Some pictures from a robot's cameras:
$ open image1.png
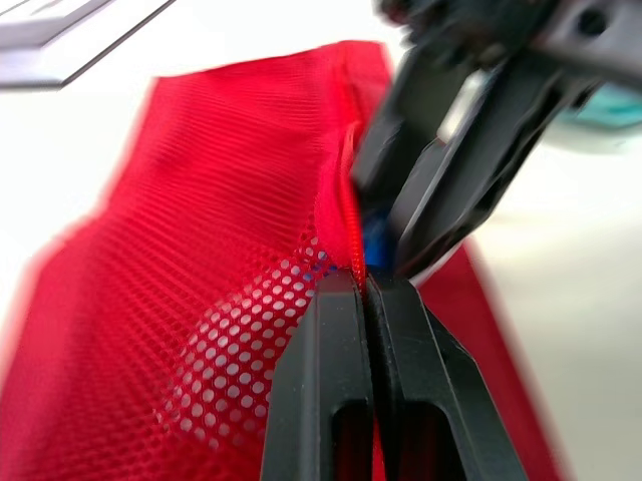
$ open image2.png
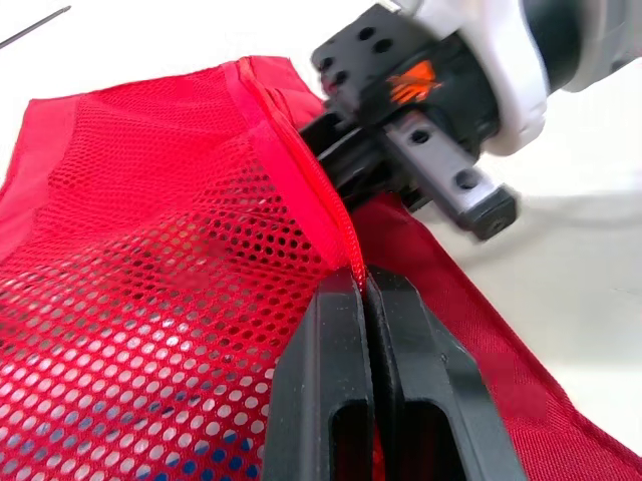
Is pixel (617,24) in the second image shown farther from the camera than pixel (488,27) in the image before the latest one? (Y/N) Y
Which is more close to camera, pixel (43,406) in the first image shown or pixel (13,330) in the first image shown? pixel (43,406) in the first image shown
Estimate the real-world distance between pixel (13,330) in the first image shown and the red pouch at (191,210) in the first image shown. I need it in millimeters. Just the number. 85
